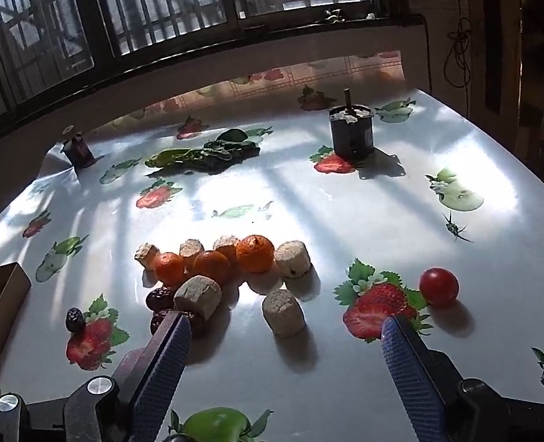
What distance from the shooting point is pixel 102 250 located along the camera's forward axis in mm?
401

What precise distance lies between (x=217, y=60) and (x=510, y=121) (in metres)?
1.178

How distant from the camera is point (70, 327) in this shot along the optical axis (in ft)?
0.938

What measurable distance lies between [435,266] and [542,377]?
0.135 metres

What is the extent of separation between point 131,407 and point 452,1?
1.577 m

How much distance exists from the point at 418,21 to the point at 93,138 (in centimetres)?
124.8

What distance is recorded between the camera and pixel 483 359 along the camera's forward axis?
0.190 m

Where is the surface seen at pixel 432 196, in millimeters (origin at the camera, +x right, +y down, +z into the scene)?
(176, -27, 349)

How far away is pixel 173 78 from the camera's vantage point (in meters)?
1.260

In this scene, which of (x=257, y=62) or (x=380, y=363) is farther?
(x=257, y=62)

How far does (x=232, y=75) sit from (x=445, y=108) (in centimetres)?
99.8

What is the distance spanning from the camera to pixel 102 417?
0.063m

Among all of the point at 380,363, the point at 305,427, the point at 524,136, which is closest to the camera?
the point at 305,427

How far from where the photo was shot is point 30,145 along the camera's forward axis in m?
1.371

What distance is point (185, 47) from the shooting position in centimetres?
131.1

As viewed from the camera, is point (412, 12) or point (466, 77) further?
point (466, 77)

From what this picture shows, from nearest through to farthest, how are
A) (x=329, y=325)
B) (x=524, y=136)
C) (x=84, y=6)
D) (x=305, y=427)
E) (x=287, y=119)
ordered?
1. (x=305, y=427)
2. (x=329, y=325)
3. (x=287, y=119)
4. (x=524, y=136)
5. (x=84, y=6)

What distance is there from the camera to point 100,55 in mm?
1311

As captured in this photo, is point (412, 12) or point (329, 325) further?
point (412, 12)

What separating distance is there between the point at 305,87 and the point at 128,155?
39.9 cm

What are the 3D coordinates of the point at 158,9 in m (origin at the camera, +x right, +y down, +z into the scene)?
(-0.497, -0.913, 1.229)

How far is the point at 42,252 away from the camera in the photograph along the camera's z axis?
1.431 ft

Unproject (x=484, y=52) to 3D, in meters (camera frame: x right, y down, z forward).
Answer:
(0.870, -0.704, 1.095)
